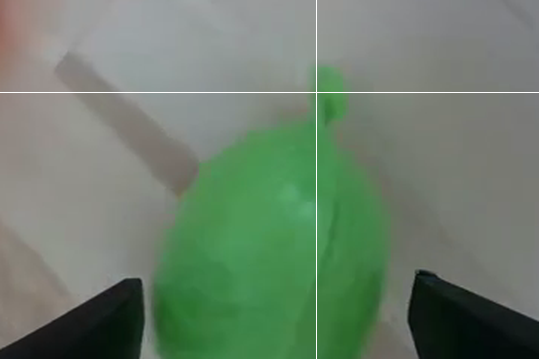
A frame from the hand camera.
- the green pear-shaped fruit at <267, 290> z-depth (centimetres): 9
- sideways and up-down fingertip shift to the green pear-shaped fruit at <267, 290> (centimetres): left by 0; up by 1
